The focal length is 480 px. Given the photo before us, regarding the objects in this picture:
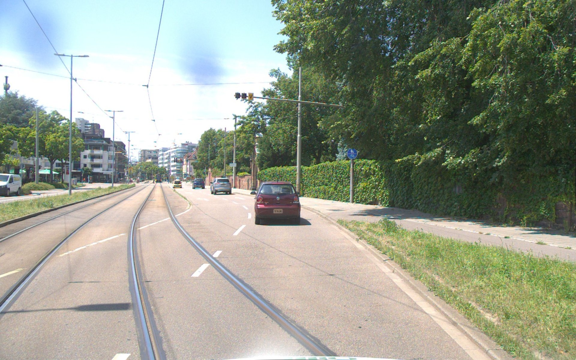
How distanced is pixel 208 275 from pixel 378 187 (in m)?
18.3

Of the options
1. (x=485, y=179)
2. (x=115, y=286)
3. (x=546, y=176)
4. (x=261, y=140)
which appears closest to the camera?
(x=115, y=286)

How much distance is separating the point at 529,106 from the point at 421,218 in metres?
6.35

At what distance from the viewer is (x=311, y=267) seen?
8993 millimetres

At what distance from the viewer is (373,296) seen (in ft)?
22.1

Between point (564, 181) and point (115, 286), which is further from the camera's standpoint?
point (564, 181)

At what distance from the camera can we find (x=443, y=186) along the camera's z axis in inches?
762

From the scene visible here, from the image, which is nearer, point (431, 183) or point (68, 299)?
point (68, 299)

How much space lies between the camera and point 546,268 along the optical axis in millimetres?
7392

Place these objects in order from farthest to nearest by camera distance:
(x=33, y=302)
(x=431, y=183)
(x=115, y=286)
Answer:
(x=431, y=183)
(x=115, y=286)
(x=33, y=302)

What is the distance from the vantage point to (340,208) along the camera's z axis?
24.2 meters

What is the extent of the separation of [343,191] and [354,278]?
22.5 m

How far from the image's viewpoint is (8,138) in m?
46.0

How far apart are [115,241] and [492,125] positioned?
10.8 m

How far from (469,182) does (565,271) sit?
10.1 meters

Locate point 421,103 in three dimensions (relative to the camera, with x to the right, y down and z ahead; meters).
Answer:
(6.13, -3.35, 22.99)

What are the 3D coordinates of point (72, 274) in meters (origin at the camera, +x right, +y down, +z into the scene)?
(-3.69, 1.56, 8.11)

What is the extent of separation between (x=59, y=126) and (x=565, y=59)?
248ft

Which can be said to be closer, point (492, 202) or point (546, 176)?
point (546, 176)

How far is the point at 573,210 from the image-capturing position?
44.7ft

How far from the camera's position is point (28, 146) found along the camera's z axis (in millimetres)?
72473

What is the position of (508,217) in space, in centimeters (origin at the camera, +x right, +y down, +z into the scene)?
(723, 127, 1623)

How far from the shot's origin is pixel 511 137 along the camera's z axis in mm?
13496
